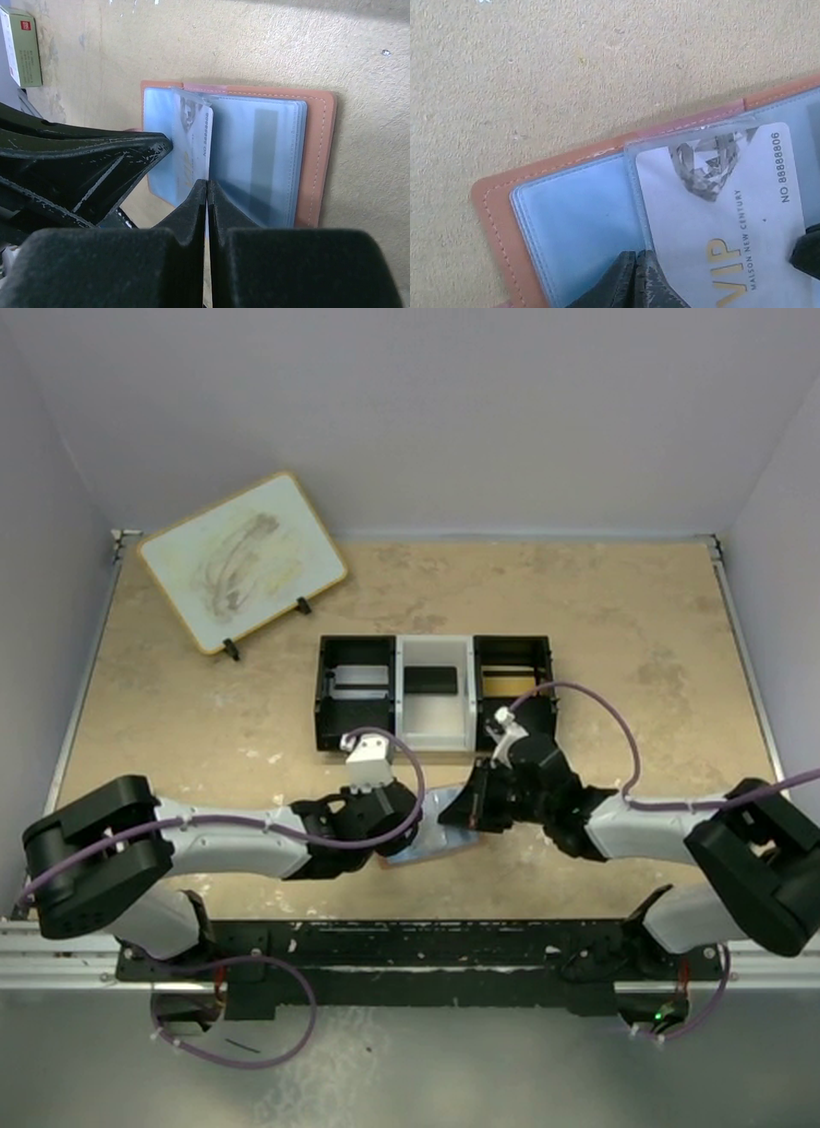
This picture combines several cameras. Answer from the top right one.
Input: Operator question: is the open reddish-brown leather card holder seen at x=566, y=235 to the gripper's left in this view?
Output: yes
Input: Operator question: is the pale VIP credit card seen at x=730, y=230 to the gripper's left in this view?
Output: no
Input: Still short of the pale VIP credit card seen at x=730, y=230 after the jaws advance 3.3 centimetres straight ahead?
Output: no
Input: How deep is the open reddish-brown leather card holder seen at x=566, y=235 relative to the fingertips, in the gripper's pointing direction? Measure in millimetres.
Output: approximately 7 millimetres
